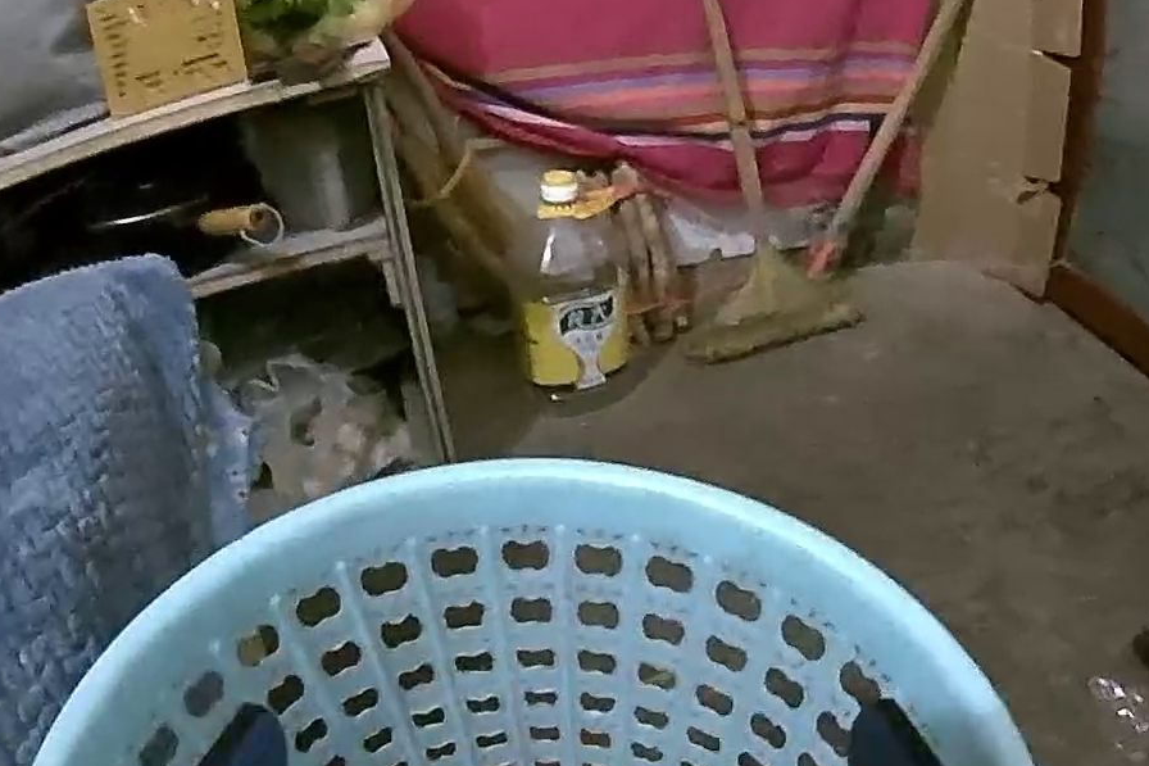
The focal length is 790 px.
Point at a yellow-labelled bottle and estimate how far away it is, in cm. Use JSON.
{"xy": [571, 313], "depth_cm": 103.3}
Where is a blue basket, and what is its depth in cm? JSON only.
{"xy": [585, 661], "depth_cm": 27.8}
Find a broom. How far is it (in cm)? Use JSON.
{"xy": [777, 307], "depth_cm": 123.0}
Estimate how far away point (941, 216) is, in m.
1.386
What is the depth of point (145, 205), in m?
0.709
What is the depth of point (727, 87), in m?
1.133
